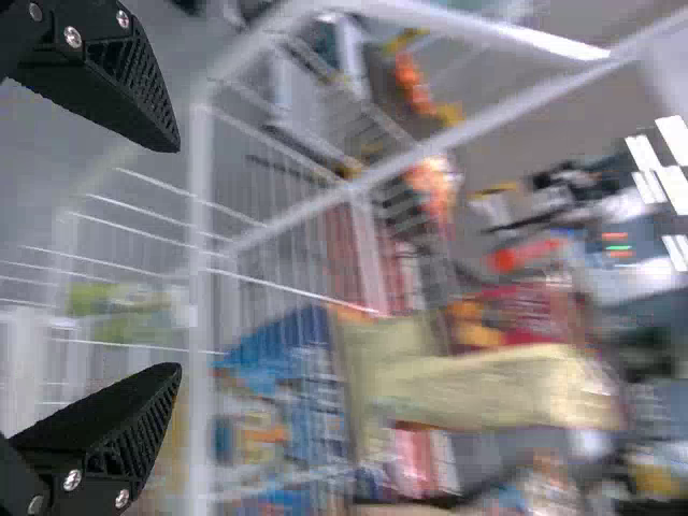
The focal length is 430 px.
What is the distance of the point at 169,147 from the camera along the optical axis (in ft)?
0.49

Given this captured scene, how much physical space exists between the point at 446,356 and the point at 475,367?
0.085 ft

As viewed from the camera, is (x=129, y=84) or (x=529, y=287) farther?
(x=529, y=287)

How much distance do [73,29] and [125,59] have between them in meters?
0.02

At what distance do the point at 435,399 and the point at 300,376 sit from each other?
16.7 cm

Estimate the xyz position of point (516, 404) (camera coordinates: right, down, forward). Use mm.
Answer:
(141, 126, 356)

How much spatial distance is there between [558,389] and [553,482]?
2.89 inches

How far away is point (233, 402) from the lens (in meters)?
0.48

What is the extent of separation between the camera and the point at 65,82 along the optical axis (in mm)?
108

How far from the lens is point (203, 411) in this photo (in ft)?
0.93

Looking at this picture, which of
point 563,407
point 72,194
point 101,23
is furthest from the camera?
point 72,194

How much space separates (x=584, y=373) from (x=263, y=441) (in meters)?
0.32

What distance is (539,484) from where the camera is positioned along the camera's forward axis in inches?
13.24

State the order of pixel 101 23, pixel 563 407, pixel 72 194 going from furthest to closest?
1. pixel 72 194
2. pixel 563 407
3. pixel 101 23

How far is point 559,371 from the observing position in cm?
36.4

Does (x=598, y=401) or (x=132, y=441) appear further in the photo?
(x=598, y=401)

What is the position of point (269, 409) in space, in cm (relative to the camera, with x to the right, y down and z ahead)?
(-8.7, 16.9, 46.4)

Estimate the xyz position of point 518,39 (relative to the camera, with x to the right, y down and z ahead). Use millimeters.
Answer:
(155, -198, 382)

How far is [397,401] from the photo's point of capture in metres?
0.37

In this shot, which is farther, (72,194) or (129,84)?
(72,194)

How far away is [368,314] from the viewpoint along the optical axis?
0.51 meters

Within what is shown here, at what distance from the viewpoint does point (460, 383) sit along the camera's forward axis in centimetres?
36.3

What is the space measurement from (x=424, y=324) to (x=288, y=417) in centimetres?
18.5
